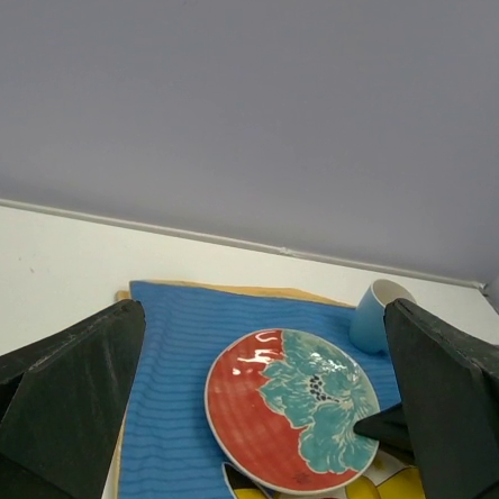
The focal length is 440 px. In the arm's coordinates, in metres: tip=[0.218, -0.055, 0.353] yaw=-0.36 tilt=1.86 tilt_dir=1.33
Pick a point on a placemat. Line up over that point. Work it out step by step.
Placemat: pixel (172, 477)
Going straight down, the gripper lands: below the image
Gap right in the image ≈ 0.015 m
Gap up in the image ≈ 0.127 m
Image right, in the arm's axes = (cos(yaw), sin(yaw)) = (cos(-0.36), sin(-0.36)) = (0.936, -0.352)
Image up, in the arm's axes = (-sin(yaw), cos(yaw)) = (0.352, 0.936)
Move = gap right · image right + gap up · image up = 0.015 · (0.936, -0.352) + 0.127 · (0.352, 0.936) = (0.059, 0.114) m
New position = tip + move = (0.218, -0.055) + (0.059, 0.114) = (0.277, 0.059) m
Length of the move = √(0.059² + 0.114²) = 0.128 m
Lined up to begin with (within 0.02 m)? 0.128 ≥ 0.02, so no
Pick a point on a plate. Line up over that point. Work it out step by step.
Plate: pixel (287, 397)
Going straight down, the gripper lands: below the image
Gap right in the image ≈ 0.137 m
Gap up in the image ≈ 0.256 m
Image right, in the arm's axes = (cos(yaw), sin(yaw)) = (cos(-0.36), sin(-0.36)) = (0.936, -0.352)
Image up, in the arm's axes = (-sin(yaw), cos(yaw)) = (0.352, 0.936)
Move = gap right · image right + gap up · image up = 0.137 · (0.936, -0.352) + 0.256 · (0.352, 0.936) = (0.218, 0.191) m
New position = tip + move = (0.218, -0.055) + (0.218, 0.191) = (0.436, 0.136) m
Length of the move = √(0.218² + 0.191²) = 0.290 m
Lined up to begin with (within 0.02 m)? 0.290 ≥ 0.02, so no
